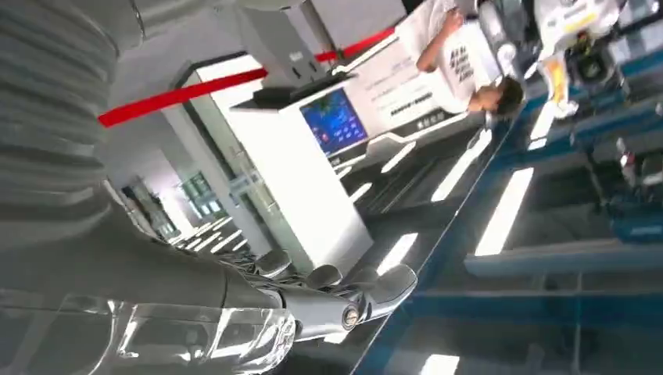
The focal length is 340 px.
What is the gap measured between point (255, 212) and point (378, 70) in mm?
4184

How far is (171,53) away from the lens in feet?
8.70

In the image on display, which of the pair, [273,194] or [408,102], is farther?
[408,102]

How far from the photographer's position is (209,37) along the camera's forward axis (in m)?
2.78

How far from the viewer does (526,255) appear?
2.27 m

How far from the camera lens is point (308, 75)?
1.33 meters

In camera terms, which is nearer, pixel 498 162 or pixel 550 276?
pixel 550 276

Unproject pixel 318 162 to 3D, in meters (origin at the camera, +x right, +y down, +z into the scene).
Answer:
(-0.140, -0.299, 3.589)

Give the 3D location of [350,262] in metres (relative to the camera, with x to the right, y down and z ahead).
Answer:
(0.203, 0.773, 3.644)

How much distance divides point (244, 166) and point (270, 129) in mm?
443

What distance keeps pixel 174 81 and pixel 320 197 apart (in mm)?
1786

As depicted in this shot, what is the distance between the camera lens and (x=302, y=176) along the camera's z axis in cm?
344.6

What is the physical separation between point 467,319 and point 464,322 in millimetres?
34

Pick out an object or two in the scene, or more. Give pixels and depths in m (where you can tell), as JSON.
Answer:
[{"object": "person", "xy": [461, 62]}, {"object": "white kiosk", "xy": [312, 156], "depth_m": 3.552}]

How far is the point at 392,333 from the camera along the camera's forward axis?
7.784 ft

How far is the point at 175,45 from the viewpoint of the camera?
2576mm

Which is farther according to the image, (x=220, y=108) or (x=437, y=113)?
(x=437, y=113)

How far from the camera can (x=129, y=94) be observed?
2892 millimetres
